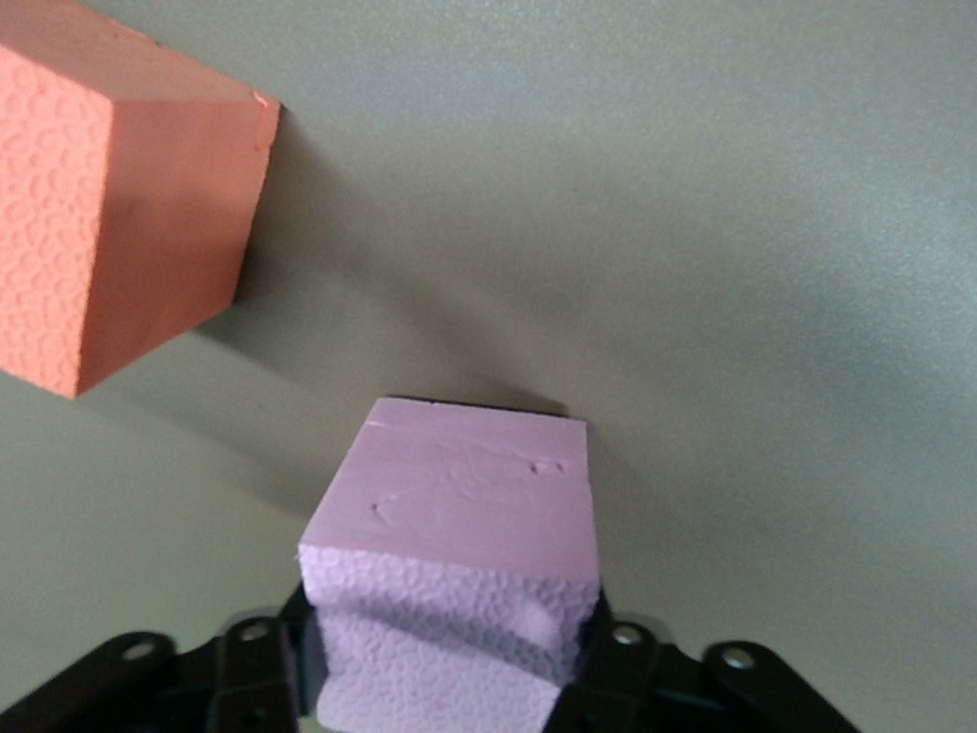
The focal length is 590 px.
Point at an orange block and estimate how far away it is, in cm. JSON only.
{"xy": [133, 148], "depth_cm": 10.0}
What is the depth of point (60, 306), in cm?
10.6
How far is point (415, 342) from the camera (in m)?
0.169
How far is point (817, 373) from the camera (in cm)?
16.1
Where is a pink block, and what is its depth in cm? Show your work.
Location: (449, 545)
Edges: (301, 565), (597, 565)
Span in the image = 597 - 301 = 296 px
Real span ≈ 6.0 cm
Depth = focal length × real span / span in the image = 590 × 6.0 / 296 = 12.0 cm
